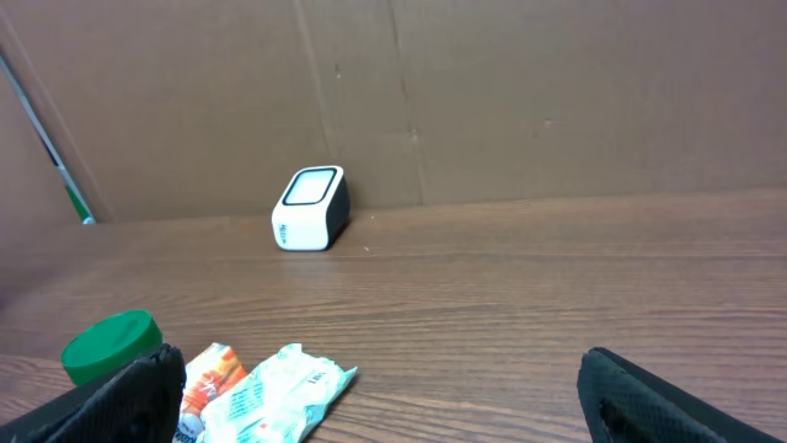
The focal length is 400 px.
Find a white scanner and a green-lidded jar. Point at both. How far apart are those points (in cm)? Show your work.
White scanner: pixel (311, 206), depth ~ 57.2 cm
Green-lidded jar: pixel (111, 347), depth ~ 30.5 cm
Gap across the image ~ 15.7 cm
Depth gap = 57.2 - 30.5 = 26.7 cm
Straight-line distance = sqrt(gap across the image**2 + depth gap**2) = sqrt(15.7**2 + 26.7**2) = 31.0 cm
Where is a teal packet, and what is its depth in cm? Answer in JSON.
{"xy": [277, 394], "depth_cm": 31.0}
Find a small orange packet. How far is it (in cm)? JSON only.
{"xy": [212, 377], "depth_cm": 31.0}
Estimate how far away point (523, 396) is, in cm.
29.8
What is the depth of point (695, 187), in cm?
53.5
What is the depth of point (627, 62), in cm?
49.6
